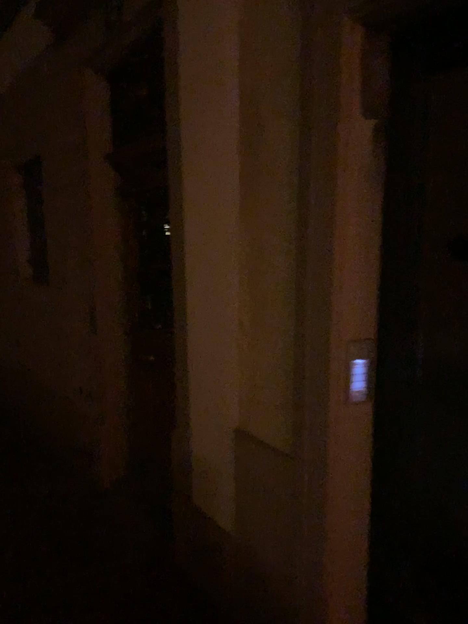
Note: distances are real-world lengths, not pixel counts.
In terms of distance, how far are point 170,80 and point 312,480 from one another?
5.46 ft

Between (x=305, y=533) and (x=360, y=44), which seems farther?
(x=305, y=533)

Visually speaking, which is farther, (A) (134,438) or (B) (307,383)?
(A) (134,438)

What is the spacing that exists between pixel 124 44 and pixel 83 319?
1.70 meters

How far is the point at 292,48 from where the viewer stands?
160cm

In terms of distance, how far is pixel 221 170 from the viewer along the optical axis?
195 centimetres

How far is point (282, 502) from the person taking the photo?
1804 mm

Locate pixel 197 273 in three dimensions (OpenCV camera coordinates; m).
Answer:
(-0.15, -0.13, 2.15)

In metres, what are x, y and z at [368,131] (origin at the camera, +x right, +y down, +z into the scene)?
(0.39, -0.50, 1.51)

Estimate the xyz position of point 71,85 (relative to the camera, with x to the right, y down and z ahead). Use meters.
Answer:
(-1.01, -1.36, 3.23)

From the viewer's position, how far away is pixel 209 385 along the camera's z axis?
2.16m

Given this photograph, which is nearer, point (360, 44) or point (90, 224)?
point (360, 44)

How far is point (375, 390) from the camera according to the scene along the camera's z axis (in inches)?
64.6

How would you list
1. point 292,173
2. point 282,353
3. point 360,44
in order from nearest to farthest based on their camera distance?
point 360,44
point 292,173
point 282,353

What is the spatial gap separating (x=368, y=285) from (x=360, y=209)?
0.23m

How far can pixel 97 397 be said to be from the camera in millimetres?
3365

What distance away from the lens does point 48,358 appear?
417 centimetres

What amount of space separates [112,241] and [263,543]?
1952 millimetres

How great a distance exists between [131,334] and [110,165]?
1.02 meters

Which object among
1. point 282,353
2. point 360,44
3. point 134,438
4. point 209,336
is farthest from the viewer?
point 134,438

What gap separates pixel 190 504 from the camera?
238 centimetres

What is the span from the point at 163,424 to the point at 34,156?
7.78 feet

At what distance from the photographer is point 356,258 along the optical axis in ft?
5.09
